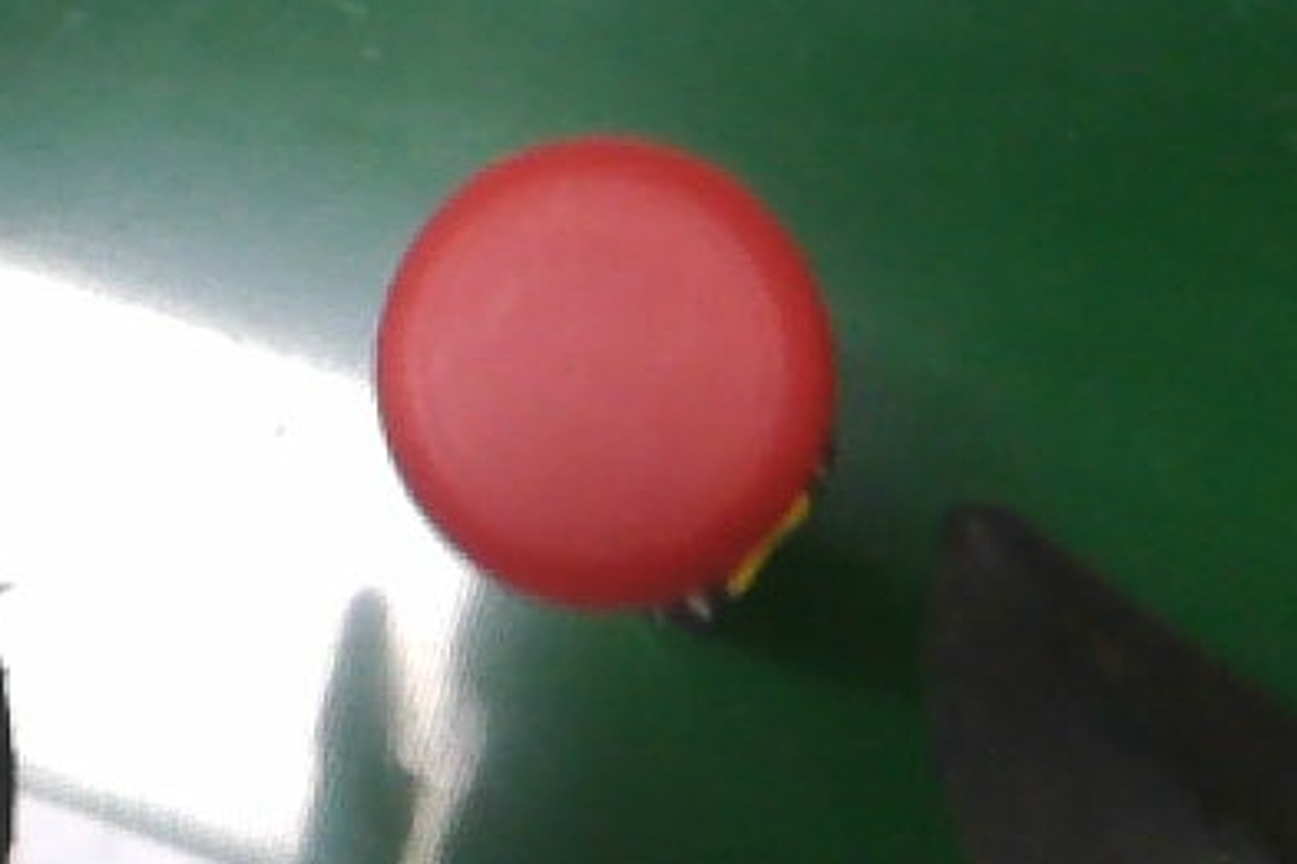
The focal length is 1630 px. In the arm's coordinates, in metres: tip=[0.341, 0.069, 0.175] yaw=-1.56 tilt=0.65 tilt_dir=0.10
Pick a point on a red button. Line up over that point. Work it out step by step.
Red button: at (603, 332)
Spot straight below the gripper: (537, 677)
Gap right in the picture ≈ 0.008 m
Gap up in the picture ≈ 0.020 m
Picture right, in the arm's axes = (cos(yaw), sin(yaw)) = (cos(-1.56), sin(-1.56)) = (0.011, -1.000)
Picture up, in the arm's axes = (-sin(yaw), cos(yaw)) = (1.000, 0.011)
Move = gap right * picture right + gap up * picture up = 0.008 * (0.011, -1.000) + 0.020 * (1.000, 0.011) = (0.020, -0.008) m
New position = tip + move = (0.341, 0.069) + (0.020, -0.008) = (0.361, 0.061) m
Length of the move = sqrt(0.020^2 + (-0.008)^2) = 0.022 m
Lined up before moving (within 0.02 m)? 0.022 >= 0.02, so no
